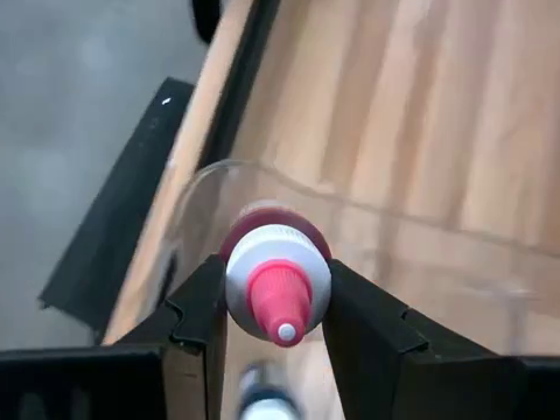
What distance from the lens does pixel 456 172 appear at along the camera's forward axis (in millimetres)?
307

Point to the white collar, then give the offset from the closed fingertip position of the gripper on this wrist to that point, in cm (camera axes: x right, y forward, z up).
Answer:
(247, 271), offset (-1.0, -1.5, 0.5)

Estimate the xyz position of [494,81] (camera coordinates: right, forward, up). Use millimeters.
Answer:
(176, 324, 106)

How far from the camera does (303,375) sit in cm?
26.9

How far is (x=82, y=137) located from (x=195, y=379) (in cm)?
127.1

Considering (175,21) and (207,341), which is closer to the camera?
(207,341)

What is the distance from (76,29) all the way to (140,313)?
1.308 meters

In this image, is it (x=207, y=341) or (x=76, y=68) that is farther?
(x=76, y=68)

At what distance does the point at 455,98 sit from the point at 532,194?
96 mm

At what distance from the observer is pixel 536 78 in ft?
1.073

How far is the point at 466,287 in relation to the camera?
0.949ft

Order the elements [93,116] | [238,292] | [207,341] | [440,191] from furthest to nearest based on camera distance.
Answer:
[93,116]
[440,191]
[238,292]
[207,341]

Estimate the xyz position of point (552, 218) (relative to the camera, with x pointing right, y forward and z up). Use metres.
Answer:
(0.208, 0.304, -0.007)

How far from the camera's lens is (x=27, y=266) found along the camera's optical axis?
3.404ft

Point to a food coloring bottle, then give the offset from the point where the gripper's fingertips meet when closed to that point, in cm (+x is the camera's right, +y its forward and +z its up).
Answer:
(277, 286), offset (-0.2, -2.3, 0.2)

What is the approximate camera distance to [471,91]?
321 millimetres

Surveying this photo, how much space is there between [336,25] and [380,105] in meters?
0.081

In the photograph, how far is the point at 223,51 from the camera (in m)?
0.309

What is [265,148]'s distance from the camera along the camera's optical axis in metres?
0.301
